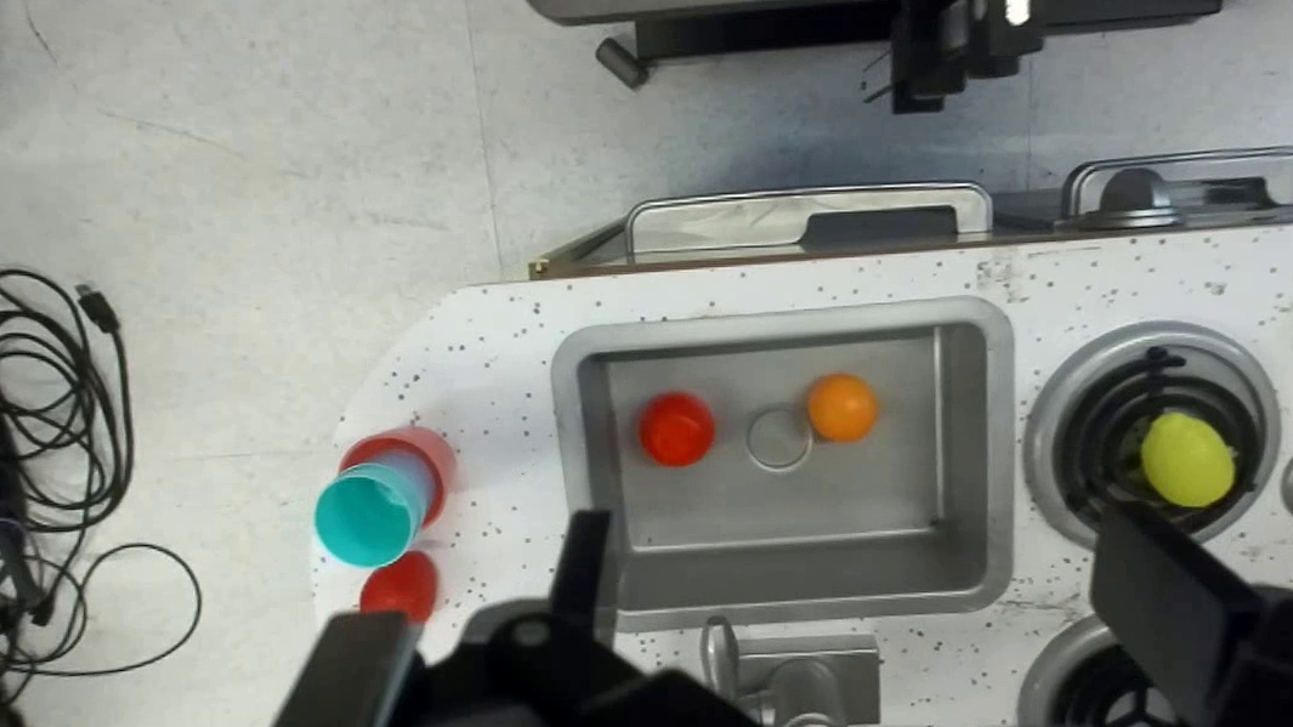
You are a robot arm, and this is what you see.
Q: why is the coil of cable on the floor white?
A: it's actually black
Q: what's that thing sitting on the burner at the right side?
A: it's a yellow-green, lemon-shaped object.
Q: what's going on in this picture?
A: a robot gripper is held over a speckled white toy kitchen counter with a sink, burners, some cups and a few colorful round items.
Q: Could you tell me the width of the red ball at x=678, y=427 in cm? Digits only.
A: 4.7
